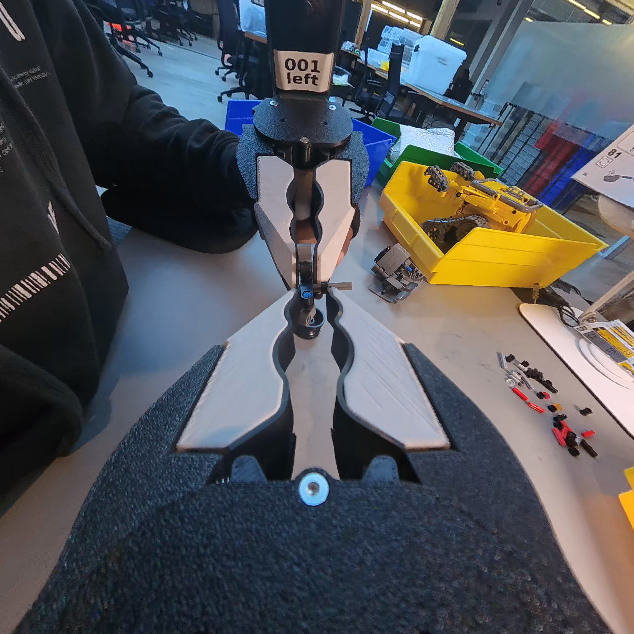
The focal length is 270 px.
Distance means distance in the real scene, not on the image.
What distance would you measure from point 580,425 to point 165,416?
398mm

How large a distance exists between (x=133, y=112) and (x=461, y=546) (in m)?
0.419

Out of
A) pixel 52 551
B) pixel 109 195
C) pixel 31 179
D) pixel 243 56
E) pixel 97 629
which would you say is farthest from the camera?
pixel 243 56

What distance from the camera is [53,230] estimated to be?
0.525 ft

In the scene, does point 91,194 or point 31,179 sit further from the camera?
point 91,194

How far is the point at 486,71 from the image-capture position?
4.779 metres

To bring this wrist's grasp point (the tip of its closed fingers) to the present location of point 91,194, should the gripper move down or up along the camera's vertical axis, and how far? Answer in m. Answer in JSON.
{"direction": "up", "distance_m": 0.087}

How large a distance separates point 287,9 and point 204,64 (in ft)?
19.556

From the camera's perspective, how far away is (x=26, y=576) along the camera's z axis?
128mm

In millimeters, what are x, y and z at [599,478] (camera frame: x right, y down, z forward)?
(262, 150, 246)

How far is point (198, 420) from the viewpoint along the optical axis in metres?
0.068

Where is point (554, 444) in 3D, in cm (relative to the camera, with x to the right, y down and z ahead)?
(23.3, 12.5, 26.1)

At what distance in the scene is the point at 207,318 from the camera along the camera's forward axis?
0.259 metres

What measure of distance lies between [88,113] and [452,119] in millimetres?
4078

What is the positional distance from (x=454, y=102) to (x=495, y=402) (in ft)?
12.564

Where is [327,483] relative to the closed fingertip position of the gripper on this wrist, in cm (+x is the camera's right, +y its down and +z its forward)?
(0.2, 4.7, -10.0)

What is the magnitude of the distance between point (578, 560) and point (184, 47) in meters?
7.016

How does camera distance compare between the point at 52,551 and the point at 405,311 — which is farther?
the point at 405,311

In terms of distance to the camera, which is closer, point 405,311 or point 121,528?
point 121,528

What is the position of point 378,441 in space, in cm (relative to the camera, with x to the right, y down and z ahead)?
(1.5, 3.1, 6.6)

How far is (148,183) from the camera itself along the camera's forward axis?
0.312 m

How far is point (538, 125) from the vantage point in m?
4.094

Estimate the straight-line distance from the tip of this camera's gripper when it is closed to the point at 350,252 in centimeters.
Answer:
27.6

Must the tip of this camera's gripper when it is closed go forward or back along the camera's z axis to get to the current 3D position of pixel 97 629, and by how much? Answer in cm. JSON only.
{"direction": "back", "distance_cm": 11.6}

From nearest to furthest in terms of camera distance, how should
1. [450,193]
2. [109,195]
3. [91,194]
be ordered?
[91,194]
[109,195]
[450,193]

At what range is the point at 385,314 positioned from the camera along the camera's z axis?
33.1cm

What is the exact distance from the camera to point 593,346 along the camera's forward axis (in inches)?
14.89
